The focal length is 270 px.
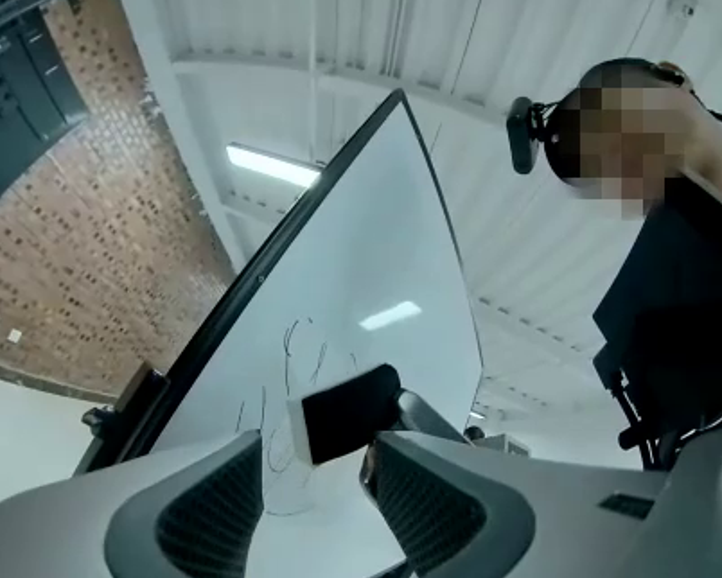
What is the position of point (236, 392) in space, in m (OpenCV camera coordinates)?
(-0.114, 0.097, 0.224)

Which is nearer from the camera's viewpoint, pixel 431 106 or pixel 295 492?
pixel 295 492

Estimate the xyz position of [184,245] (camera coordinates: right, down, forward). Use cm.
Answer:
(-194.1, -50.0, 258.9)

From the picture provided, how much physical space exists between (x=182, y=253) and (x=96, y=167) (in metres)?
1.410

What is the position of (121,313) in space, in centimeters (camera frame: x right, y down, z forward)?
(-230.7, 23.8, 201.8)

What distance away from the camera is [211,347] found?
0.663ft

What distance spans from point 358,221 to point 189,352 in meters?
0.259

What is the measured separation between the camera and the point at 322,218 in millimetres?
302

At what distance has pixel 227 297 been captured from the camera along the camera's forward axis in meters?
0.218

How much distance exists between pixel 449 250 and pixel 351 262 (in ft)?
1.336

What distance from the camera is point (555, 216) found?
1.686 meters

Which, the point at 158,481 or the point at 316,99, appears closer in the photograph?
the point at 158,481

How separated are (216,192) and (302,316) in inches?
123.24

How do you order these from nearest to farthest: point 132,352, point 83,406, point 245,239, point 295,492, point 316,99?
point 295,492, point 316,99, point 83,406, point 132,352, point 245,239

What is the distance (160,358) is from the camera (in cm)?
284.0

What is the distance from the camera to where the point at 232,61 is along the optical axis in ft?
4.649

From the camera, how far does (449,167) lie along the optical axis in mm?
1766

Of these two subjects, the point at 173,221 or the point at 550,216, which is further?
the point at 173,221

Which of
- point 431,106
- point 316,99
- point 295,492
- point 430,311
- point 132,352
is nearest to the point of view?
point 295,492

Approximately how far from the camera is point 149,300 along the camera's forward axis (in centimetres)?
236.0

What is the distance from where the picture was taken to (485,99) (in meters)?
1.313

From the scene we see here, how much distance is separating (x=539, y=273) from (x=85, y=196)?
11.887 feet

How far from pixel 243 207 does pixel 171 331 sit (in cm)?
181.5
